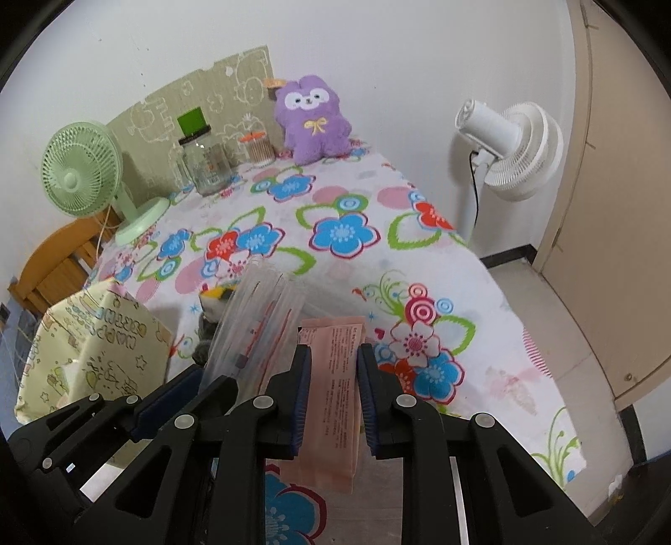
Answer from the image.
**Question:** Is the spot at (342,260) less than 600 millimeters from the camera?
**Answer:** yep

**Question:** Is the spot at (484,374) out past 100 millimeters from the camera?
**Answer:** yep

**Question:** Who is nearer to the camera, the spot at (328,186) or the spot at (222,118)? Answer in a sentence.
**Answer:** Measured from the camera, the closer of the spot at (328,186) and the spot at (222,118) is the spot at (328,186).

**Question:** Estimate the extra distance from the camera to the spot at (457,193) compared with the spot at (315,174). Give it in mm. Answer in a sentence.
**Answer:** The extra depth of the spot at (457,193) over the spot at (315,174) is 326 millimeters.

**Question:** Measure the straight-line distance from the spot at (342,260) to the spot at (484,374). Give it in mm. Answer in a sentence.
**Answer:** The straight-line distance between the spot at (342,260) and the spot at (484,374) is 174 millimeters.

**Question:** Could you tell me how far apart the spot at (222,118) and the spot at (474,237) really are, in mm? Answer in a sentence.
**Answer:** In the real scene, the spot at (222,118) and the spot at (474,237) are separated by 974 millimeters, point to point.

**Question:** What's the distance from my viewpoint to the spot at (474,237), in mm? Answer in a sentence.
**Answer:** Seen from the camera, the spot at (474,237) lies at a depth of 929 millimeters.

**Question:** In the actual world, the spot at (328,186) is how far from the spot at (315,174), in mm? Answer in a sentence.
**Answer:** The direct distance between the spot at (328,186) and the spot at (315,174) works out to 63 millimeters.

